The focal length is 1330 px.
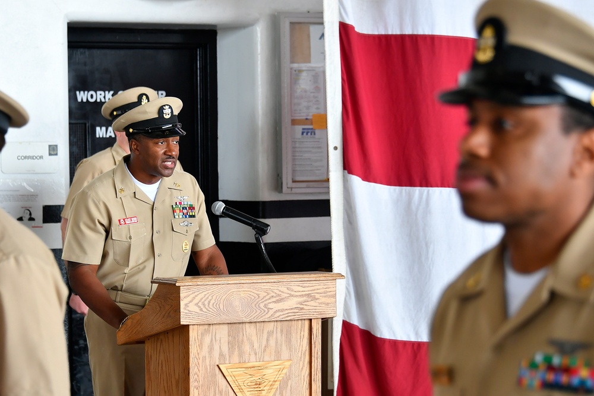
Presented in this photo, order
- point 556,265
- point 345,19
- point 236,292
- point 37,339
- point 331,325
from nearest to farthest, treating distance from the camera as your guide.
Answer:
point 556,265, point 37,339, point 236,292, point 345,19, point 331,325

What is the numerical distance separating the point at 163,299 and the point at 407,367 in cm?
169

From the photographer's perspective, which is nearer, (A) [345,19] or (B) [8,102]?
(B) [8,102]

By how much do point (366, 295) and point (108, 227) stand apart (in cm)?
113

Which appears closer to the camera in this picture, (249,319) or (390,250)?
(249,319)

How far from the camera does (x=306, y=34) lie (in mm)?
7390

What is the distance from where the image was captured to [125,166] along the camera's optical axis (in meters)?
5.30

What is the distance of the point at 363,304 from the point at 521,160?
4.20m

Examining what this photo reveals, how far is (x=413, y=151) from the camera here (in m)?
5.53

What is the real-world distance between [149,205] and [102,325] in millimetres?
500

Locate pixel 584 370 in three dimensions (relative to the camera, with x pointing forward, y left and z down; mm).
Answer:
(1327, -288, 172)

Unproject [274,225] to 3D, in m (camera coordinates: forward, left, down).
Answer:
(7.36, 0.12, 0.16)

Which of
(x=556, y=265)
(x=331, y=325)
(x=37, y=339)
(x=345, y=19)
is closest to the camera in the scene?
(x=556, y=265)

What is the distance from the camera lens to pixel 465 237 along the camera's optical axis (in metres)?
5.43

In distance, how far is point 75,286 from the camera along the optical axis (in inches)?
192

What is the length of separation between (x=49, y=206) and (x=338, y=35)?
7.25 ft

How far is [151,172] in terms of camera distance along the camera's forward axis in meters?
5.18

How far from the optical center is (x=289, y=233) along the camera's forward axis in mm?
7425

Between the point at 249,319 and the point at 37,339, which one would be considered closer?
the point at 37,339

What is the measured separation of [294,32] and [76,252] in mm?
2818

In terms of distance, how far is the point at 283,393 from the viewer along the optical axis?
4.08 metres

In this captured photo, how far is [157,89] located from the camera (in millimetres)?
7641

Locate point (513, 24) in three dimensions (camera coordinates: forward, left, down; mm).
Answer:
(1457, -238, -191)
